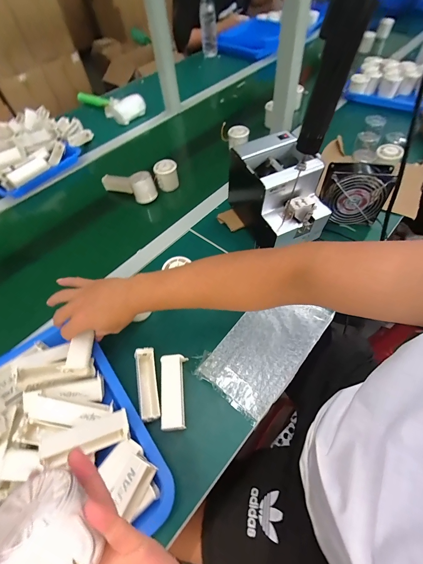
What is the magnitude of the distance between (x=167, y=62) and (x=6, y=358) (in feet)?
3.030

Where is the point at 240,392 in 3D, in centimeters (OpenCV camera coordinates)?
(4.4, 16.9, 41.0)

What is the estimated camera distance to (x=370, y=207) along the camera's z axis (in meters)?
0.550

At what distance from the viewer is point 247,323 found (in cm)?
47.0

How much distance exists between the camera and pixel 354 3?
285mm

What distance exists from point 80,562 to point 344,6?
553mm

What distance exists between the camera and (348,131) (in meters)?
0.996

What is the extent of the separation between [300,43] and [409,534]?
0.828 metres

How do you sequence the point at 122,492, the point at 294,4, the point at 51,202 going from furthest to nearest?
the point at 51,202 → the point at 294,4 → the point at 122,492

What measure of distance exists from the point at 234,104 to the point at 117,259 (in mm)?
793

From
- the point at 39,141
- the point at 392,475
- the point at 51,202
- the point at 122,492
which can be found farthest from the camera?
the point at 51,202

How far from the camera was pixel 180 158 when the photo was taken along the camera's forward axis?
1.120m

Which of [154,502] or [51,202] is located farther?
[51,202]

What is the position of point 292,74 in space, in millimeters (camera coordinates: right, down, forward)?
(198, -505, 652)

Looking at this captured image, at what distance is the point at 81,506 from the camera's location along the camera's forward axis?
189 millimetres

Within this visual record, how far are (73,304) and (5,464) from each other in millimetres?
204

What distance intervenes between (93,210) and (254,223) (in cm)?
47.1

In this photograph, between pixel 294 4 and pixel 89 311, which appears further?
pixel 294 4

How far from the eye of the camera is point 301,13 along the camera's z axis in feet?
1.759

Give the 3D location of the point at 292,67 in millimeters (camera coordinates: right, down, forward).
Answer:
(193, -510, 637)

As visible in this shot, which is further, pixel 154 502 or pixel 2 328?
pixel 2 328

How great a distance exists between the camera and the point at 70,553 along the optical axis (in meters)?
0.178

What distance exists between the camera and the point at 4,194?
717 mm
